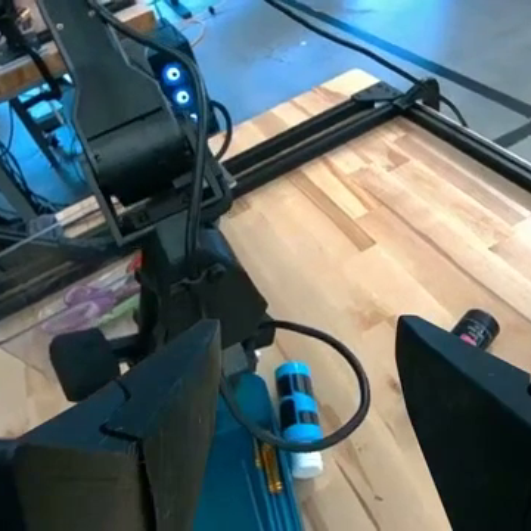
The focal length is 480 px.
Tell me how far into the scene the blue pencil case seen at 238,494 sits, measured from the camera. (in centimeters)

~40.8 centimeters

